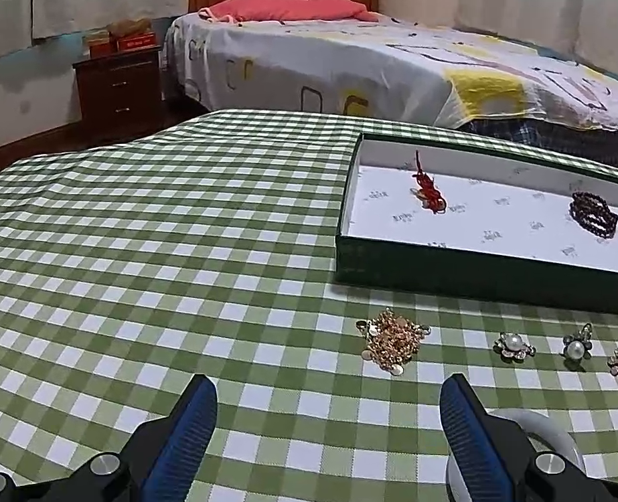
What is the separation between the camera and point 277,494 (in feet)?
0.49

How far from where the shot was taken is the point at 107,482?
2.58 inches

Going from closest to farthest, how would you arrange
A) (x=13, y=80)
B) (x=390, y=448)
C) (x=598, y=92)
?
(x=390, y=448), (x=598, y=92), (x=13, y=80)

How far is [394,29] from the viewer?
1649 mm

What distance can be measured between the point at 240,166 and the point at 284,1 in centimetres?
202.4

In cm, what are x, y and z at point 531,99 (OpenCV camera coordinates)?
(45.2, -32.2, 72.3)

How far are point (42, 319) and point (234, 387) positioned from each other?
0.482 feet

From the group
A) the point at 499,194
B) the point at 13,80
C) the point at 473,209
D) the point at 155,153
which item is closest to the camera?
the point at 473,209

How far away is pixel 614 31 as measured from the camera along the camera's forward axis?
1.27m

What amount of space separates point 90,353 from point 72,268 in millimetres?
98

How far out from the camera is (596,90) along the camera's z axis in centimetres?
108.5

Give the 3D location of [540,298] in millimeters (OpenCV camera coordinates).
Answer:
(157, 31, 248)

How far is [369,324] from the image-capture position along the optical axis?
234 millimetres

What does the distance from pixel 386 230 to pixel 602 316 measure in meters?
0.18

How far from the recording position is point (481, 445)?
80mm

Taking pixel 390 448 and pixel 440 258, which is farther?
pixel 440 258

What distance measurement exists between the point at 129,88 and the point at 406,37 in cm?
147.0

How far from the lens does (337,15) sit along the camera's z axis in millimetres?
2055

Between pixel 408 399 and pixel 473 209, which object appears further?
pixel 473 209

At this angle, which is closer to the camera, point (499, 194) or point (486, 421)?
point (486, 421)

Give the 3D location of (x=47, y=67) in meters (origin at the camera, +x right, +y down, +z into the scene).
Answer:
(-1.529, -1.091, 1.886)

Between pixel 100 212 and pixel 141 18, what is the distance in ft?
7.24

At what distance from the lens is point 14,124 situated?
1.95 m
